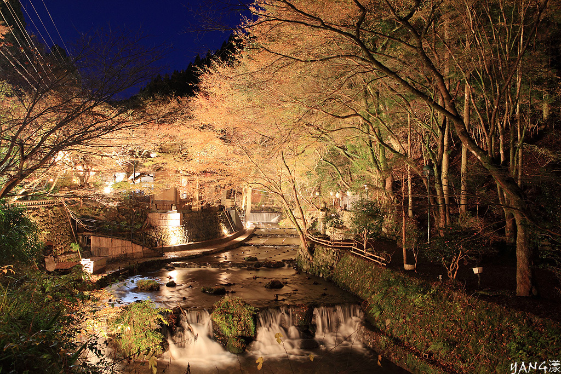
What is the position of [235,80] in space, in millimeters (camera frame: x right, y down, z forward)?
(-2060, -4845, 14875)

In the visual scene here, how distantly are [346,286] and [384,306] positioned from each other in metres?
3.41

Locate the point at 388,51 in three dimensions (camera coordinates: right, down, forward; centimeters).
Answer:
(417, -522, 1259)

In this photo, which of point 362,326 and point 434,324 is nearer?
point 434,324

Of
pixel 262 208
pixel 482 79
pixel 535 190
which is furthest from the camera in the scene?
pixel 262 208

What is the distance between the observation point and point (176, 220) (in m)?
20.1

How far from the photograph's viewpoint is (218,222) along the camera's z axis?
84.6 feet

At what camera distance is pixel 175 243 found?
20328 mm

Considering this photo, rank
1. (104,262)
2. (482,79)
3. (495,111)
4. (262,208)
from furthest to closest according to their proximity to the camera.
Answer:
(262,208)
(104,262)
(482,79)
(495,111)

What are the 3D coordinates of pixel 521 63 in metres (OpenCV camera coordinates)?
(5.93, -3.03, 8.02)

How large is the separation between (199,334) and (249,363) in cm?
178

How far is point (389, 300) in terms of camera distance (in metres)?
9.12

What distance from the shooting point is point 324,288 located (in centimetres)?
1309

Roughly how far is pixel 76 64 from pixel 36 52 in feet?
29.9

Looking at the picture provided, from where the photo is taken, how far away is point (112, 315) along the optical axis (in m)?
7.26

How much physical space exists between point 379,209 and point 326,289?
379 centimetres

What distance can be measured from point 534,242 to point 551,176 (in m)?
2.06

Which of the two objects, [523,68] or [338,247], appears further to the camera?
[338,247]

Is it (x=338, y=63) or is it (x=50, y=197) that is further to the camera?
(x=50, y=197)

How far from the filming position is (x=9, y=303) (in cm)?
475

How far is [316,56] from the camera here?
36.1 ft

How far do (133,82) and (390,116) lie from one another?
38.4 feet

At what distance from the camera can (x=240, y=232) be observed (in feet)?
98.1
